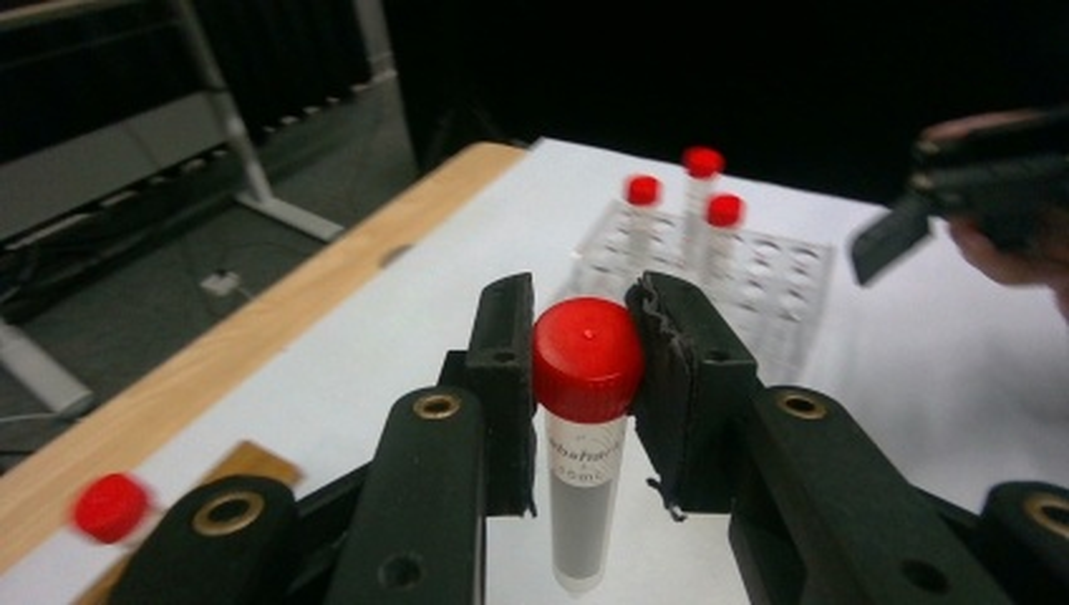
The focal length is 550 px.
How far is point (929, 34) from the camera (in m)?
0.742
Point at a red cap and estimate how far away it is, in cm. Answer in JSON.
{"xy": [588, 346], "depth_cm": 8.4}
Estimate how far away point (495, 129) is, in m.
1.567
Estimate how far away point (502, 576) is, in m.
0.282
